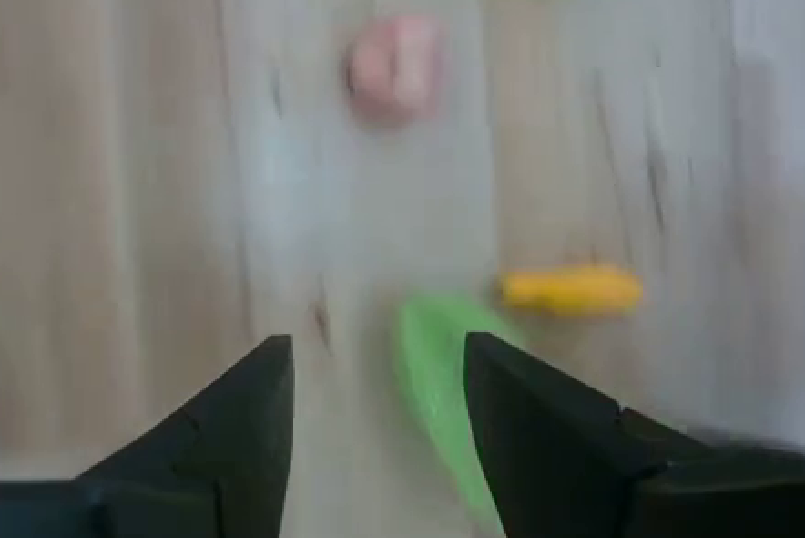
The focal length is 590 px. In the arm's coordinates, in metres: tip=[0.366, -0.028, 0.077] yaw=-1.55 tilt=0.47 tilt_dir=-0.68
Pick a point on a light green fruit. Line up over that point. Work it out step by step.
Light green fruit: pixel (441, 385)
Where the gripper would land: (270, 309)
Offset right in the image ≈ 0.050 m
Offset up in the image ≈ -0.023 m
Image right, in the arm's axes = (cos(yaw), sin(yaw)) = (cos(-1.55), sin(-1.55)) = (0.021, -1.000)
Image up, in the arm's axes = (-sin(yaw), cos(yaw)) = (1.000, 0.021)
Move = offset right × image right + offset up × image up = 0.050 × (0.021, -1.000) + (-0.023) × (1.000, 0.021) = (-0.022, -0.050) m
Target = tip + move = (0.366, -0.028) + (-0.022, -0.050) = (0.344, -0.078) m
Distance to move = √((-0.022)² + (-0.050)²) = 0.055 m
Lined up before the move (within 0.02 m)? 0.055 ≥ 0.02, so no
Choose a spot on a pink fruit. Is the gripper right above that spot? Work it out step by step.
Pink fruit: pixel (390, 70)
Where the gripper would land: (270, 309)
Offset right in the image ≈ 0.036 m
Offset up in the image ≈ 0.078 m
Image right, in the arm's axes = (cos(yaw), sin(yaw)) = (cos(-1.55), sin(-1.55)) = (0.021, -1.000)
Image up, in the arm's axes = (-sin(yaw), cos(yaw)) = (1.000, 0.021)
Move = offset right × image right + offset up × image up = 0.036 × (0.021, -1.000) + 0.078 × (1.000, 0.021) = (0.079, -0.034) m
Target = tip + move = (0.366, -0.028) + (0.079, -0.034) = (0.445, -0.062) m
Distance to move = √(0.079² + (-0.034)²) = 0.086 m
Lined up (within 0.02 m)? 0.086 ≥ 0.02, so no
